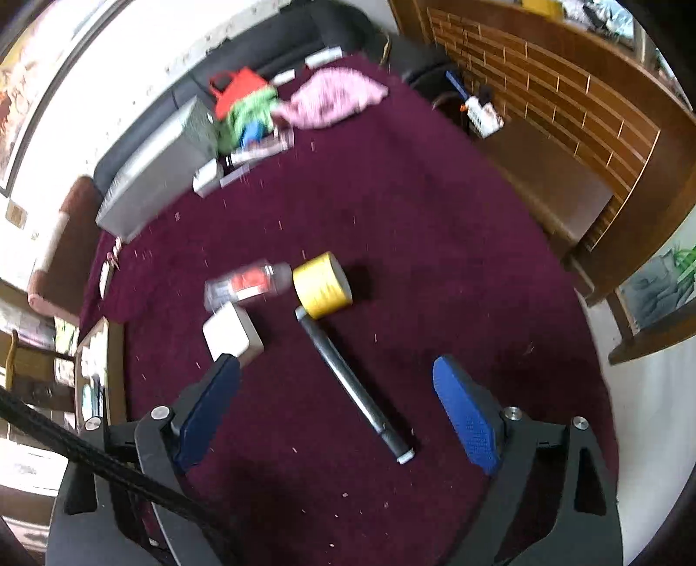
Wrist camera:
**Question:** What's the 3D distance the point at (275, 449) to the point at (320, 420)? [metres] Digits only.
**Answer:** 0.051

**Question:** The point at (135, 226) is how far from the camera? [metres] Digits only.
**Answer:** 0.430

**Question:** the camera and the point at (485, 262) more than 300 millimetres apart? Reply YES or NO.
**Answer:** NO

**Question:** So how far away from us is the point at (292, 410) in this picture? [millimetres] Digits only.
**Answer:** 201

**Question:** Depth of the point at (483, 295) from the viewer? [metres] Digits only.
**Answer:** 0.176

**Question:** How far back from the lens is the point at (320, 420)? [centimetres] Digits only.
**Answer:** 18.9

